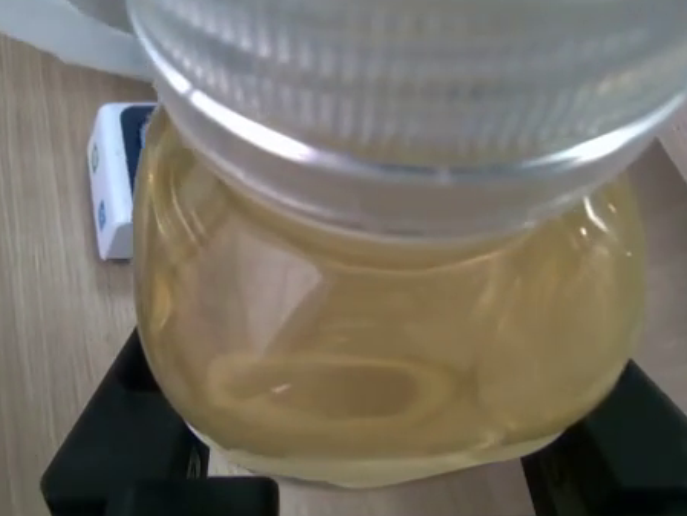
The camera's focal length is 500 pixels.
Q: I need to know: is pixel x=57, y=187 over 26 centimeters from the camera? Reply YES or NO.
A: YES
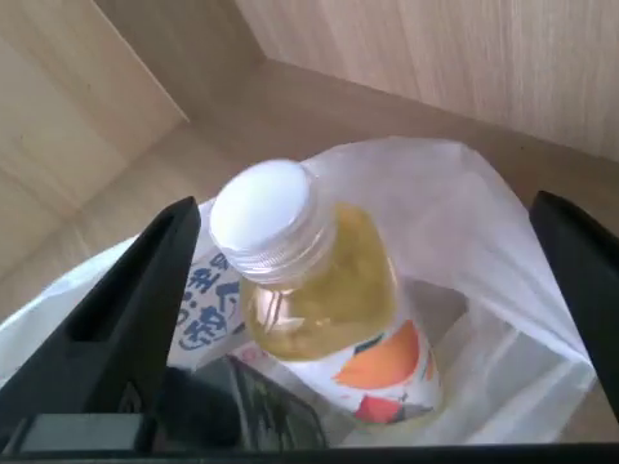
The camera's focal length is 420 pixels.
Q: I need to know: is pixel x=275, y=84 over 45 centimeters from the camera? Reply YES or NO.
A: YES
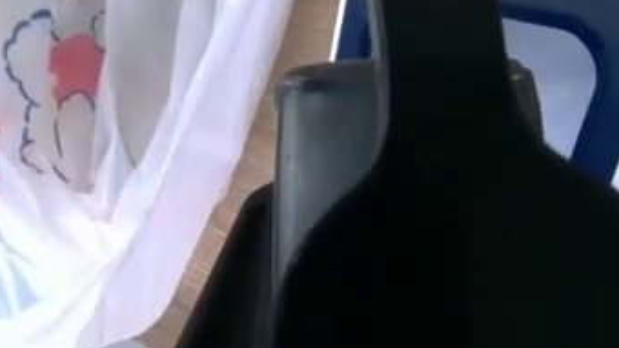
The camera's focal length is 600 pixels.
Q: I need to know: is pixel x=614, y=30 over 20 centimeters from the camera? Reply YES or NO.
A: NO
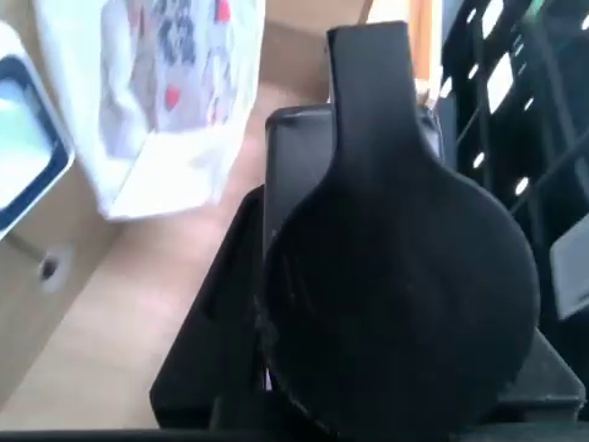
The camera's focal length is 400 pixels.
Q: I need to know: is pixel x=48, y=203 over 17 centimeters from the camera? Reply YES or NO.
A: YES
